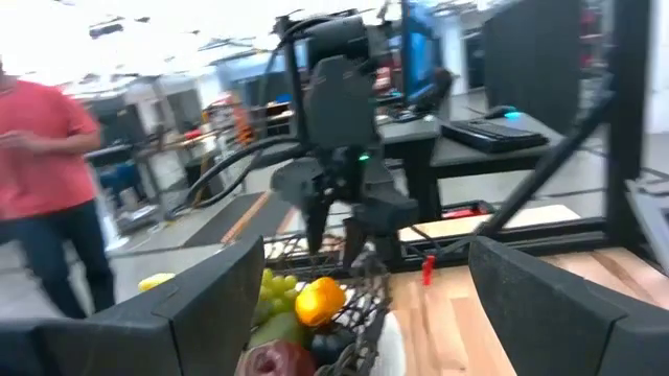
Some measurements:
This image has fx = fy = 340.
Q: What's the approach distance from the fingertips to the basket near (361,316)? [centimeters] Roughly is fine. Digits only.
A: 25
Q: In this image, is the red fruit less than 42 centimetres from the tips of the fingers? Reply YES or NO.
A: YES.
